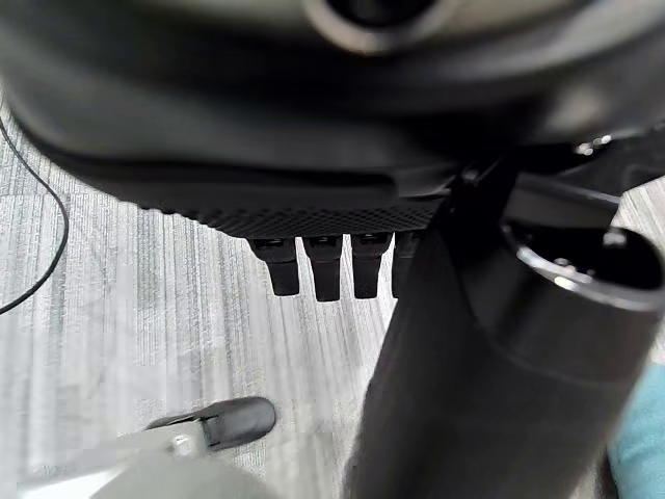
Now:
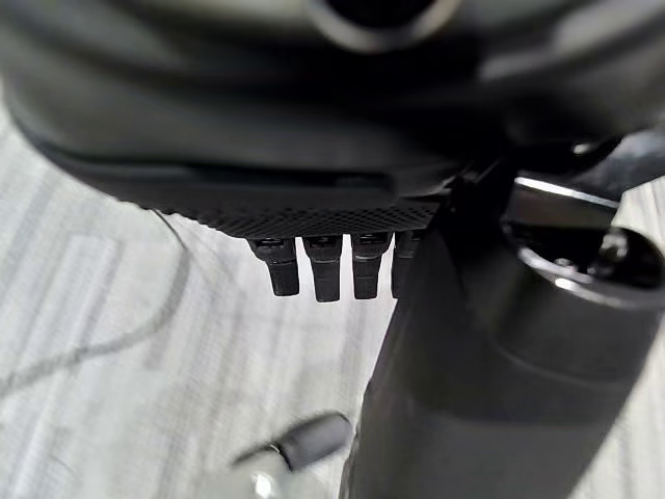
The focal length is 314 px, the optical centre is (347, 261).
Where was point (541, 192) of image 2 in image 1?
moved
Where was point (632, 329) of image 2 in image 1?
on the gripper
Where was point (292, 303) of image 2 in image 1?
hidden
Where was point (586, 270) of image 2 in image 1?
on the gripper
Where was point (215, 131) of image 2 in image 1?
on the gripper
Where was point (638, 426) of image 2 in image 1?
hidden
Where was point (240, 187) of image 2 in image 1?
on the gripper
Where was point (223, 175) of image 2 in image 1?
on the gripper
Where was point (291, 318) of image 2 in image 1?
hidden
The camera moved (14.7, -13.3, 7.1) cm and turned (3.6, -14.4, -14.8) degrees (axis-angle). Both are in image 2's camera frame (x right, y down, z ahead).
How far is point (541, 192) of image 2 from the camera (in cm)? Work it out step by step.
In image 1: it moved, so can't triangulate
Depth ≈ 5.2 cm
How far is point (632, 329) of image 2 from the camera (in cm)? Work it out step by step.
In image 1: it moves with the camera, so can't triangulate
Depth ≈ 4.7 cm
